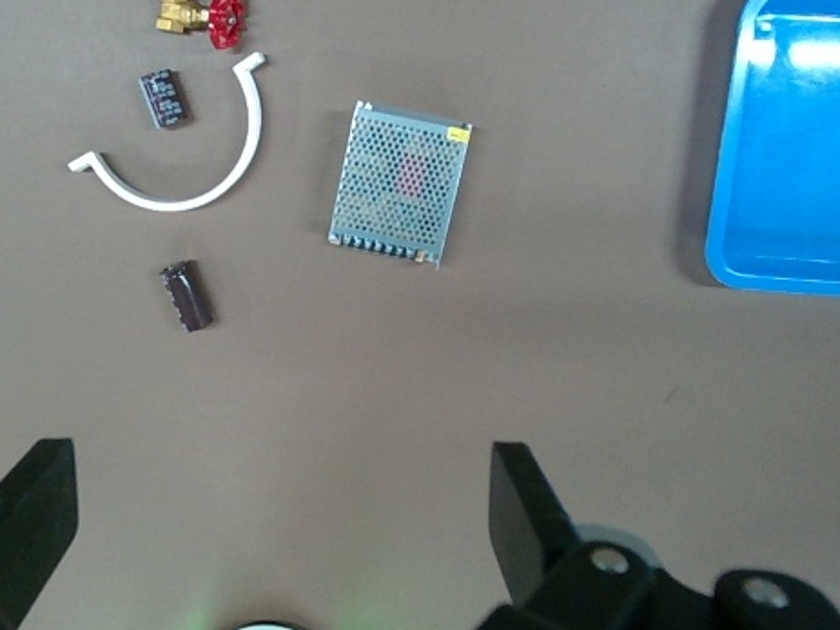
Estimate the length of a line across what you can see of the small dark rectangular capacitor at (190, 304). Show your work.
True size: about 6.5 cm
Edges: (175, 263), (199, 329)
Size in pixels = sqrt((199 - 175)^2 + (329 - 263)^2) = 70 px
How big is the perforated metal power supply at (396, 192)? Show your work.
True size: about 12.4 cm
Edges: (384, 253), (414, 112)
Size in pixels = sqrt((414 - 384)^2 + (253 - 112)^2) = 144 px
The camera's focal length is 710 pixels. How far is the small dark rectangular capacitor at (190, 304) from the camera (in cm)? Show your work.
Depth = focal length * true size / size in pixels = 710 * 6.5 / 70 = 65.9 cm
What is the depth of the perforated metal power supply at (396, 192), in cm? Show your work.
Depth = focal length * true size / size in pixels = 710 * 12.4 / 144 = 61.1 cm
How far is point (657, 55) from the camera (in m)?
0.613
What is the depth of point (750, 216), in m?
0.629
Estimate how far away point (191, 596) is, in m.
0.710
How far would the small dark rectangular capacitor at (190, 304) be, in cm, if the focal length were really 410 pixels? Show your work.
Depth = focal length * true size / size in pixels = 410 * 6.5 / 70 = 38.1 cm
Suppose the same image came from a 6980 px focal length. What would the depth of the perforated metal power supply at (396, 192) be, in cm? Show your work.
Depth = focal length * true size / size in pixels = 6980 * 12.4 / 144 = 601.1 cm
